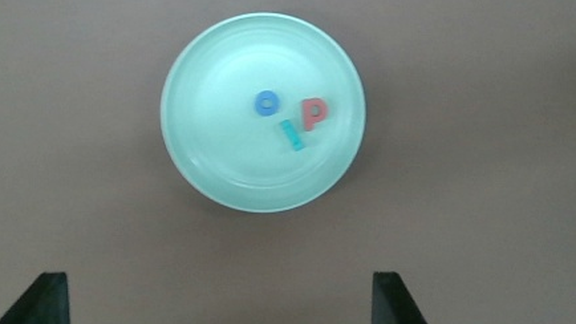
* **the plate at (264, 102) forward offset from the fingertips along the gripper's pointing direction:** 35.8 cm
* **sideways alignment to the plate at (264, 102):** 2.0 cm to the right
* **Gripper-view vertical move to the plate at (264, 102):** Up
